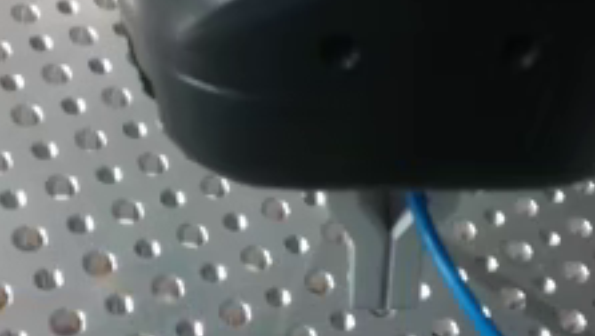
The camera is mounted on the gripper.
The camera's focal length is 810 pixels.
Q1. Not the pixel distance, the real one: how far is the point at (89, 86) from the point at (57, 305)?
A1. 8.1 centimeters

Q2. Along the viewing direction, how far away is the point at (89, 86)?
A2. 26.9 centimeters

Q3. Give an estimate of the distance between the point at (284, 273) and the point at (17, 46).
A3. 11.6 centimeters

